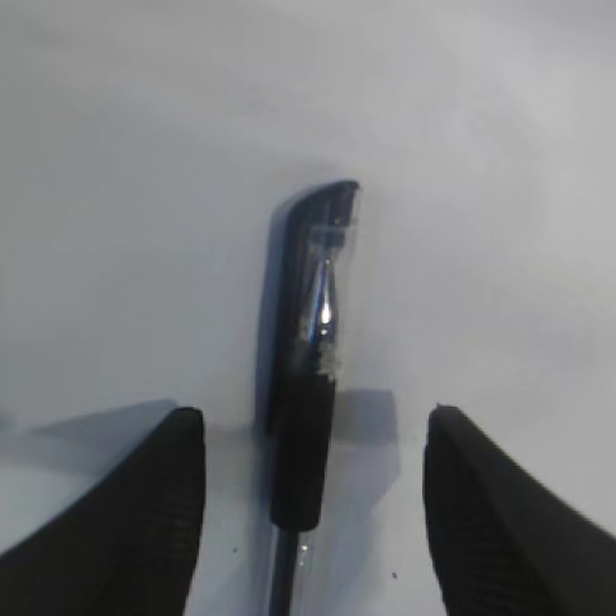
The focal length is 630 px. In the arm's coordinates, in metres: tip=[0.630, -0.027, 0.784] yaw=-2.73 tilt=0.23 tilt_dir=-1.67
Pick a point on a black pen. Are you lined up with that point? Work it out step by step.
Black pen: pixel (311, 372)
Going straight down, the gripper lands at: (316, 451)
Offset right in the image ≈ -0.001 m
Offset up in the image ≈ 0.016 m
Image right, in the arm's axes = (cos(yaw), sin(yaw)) = (cos(-2.73), sin(-2.73)) = (-0.916, -0.400)
Image up, in the arm's axes = (-sin(yaw), cos(yaw)) = (0.400, -0.916)
Move = offset right * image right + offset up * image up = -0.001 * (-0.916, -0.400) + 0.016 * (0.400, -0.916) = (0.007, -0.014) m
Goal = tip + move = (0.630, -0.027) + (0.007, -0.014) = (0.637, -0.041) m
Length of the move = sqrt(0.007^2 + (-0.014)^2) = 0.016 m
Lined up (within 0.02 m)? 0.016 < 0.02, so yes
